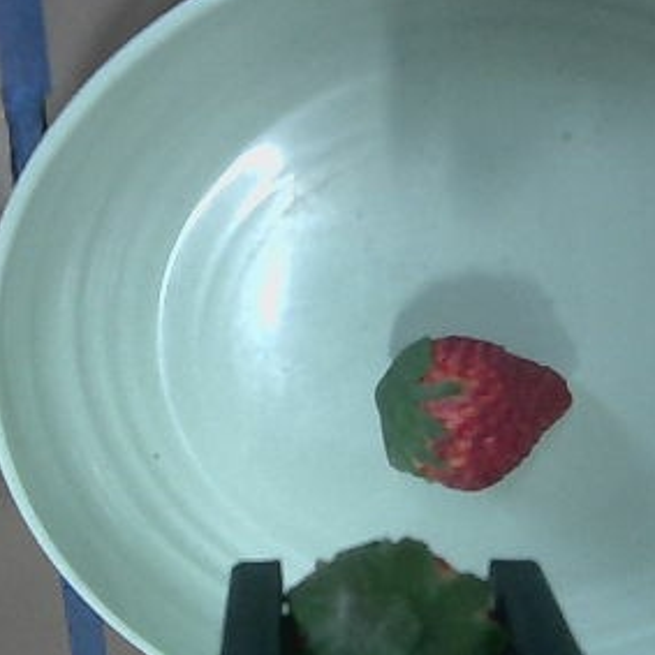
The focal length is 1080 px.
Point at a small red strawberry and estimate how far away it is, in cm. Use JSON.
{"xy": [466, 406], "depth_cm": 20.5}
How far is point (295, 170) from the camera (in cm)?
20.3
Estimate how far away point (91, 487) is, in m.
0.24
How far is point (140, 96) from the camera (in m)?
0.18
